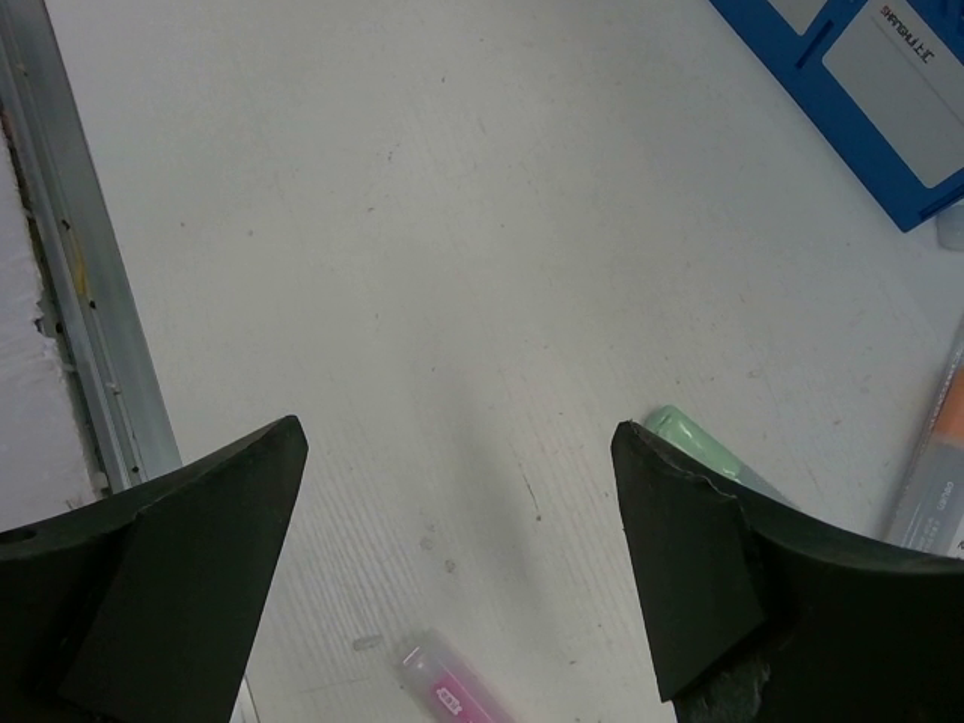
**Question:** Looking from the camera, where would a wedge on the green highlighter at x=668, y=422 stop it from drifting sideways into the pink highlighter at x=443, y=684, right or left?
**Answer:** left

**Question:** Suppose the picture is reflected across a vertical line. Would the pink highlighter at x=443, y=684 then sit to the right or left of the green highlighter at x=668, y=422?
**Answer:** right

